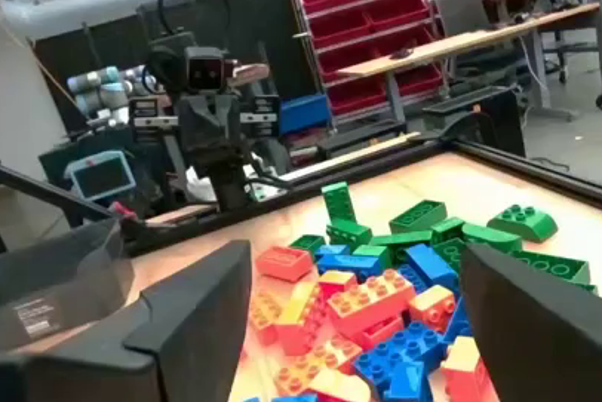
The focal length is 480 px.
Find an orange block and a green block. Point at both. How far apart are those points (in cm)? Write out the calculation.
Orange block: pixel (435, 303), depth ~ 36.8 cm
Green block: pixel (524, 221), depth ~ 47.7 cm
Gap in the image plane ~ 12.7 cm
Depth gap = 47.7 - 36.8 = 10.9 cm
Straight-line distance = sqrt(gap in the image plane**2 + depth gap**2) = sqrt(12.7**2 + 10.9**2) = 16.7 cm
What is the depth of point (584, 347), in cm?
6.7
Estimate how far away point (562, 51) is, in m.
4.27
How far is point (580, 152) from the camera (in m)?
2.98
